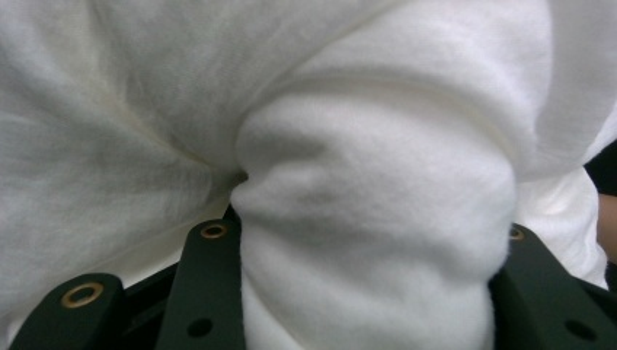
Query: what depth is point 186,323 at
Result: 5.6 centimetres
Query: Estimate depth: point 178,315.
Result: 5.8 centimetres
